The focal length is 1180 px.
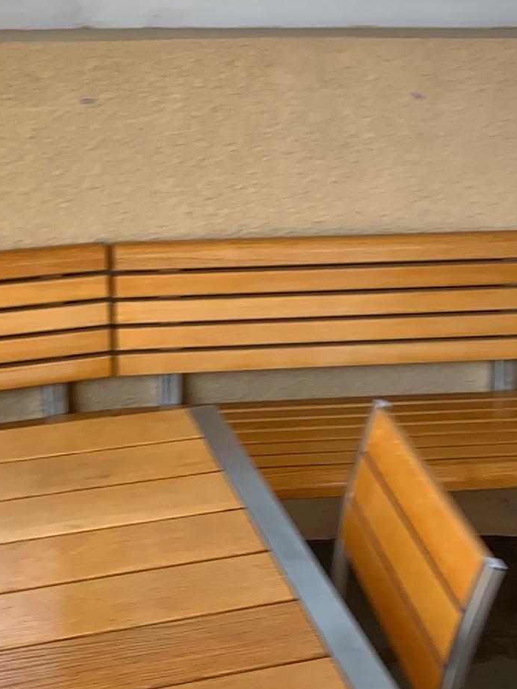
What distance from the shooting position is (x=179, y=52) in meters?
2.56

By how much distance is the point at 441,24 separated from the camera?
2.63 m

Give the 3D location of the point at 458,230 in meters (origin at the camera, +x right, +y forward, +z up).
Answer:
(0.47, 2.81, 0.27)

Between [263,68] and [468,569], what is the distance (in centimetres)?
141

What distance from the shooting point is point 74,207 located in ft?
8.67

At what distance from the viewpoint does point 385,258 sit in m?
2.73

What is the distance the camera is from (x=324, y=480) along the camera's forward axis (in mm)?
2382

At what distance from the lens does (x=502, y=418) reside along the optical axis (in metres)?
2.65

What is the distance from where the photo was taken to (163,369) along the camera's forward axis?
272 cm

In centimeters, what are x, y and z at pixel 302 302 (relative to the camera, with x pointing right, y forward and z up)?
(10, 273, 10)

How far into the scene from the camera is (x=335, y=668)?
1.40m

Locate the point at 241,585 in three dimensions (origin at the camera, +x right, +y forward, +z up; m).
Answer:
(-0.02, 1.55, -0.30)

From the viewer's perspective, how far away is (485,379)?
2870 mm
